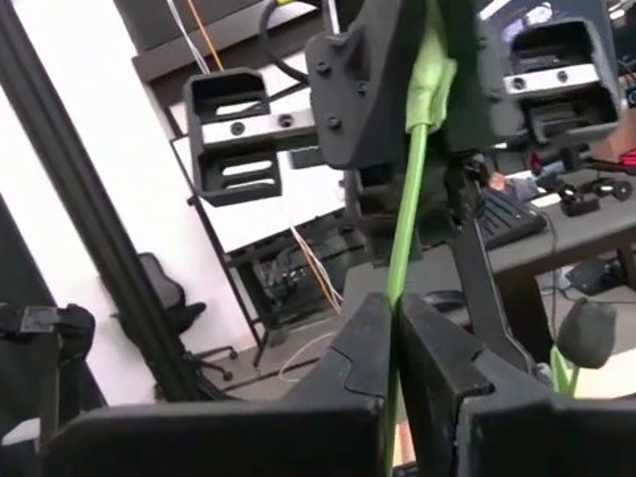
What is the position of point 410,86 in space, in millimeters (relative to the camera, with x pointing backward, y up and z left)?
(-127, 46, -28)

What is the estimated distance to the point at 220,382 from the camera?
3.30 m

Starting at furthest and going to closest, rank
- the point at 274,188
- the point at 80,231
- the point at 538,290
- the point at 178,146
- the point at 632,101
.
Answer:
the point at 178,146
the point at 632,101
the point at 538,290
the point at 80,231
the point at 274,188

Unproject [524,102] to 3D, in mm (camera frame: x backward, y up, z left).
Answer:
(-173, 57, -87)

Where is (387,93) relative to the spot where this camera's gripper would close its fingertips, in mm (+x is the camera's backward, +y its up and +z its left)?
(-22, 63, 0)

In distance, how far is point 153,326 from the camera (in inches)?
19.42

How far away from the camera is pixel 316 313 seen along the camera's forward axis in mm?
3880

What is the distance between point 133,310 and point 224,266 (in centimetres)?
293.2

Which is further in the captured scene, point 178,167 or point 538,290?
point 178,167

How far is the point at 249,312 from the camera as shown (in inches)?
139.64

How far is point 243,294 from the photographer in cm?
349.3

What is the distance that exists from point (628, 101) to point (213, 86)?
227.3cm

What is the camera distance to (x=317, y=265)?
10.813ft

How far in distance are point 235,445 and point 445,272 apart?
1.04 meters

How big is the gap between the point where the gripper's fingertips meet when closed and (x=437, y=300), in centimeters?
80.7

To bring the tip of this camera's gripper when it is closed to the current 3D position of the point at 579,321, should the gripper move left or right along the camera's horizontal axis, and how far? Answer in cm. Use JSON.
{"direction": "right", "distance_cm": 15.1}

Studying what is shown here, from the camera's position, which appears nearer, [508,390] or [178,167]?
[508,390]

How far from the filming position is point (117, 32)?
3.12 meters

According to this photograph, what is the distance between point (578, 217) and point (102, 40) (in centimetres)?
331.1

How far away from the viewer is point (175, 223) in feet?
10.91

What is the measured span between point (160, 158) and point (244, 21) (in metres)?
1.14

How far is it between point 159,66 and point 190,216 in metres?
1.10

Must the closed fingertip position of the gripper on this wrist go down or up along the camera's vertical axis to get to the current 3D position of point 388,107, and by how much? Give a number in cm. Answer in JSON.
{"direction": "up", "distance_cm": 6.0}

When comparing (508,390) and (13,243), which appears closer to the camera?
(508,390)

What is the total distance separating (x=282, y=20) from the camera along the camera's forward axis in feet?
10.31

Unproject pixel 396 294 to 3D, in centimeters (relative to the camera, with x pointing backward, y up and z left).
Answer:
(-10.2, -1.4, -1.9)

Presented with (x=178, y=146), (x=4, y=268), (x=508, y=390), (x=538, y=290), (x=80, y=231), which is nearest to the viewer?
(x=508, y=390)
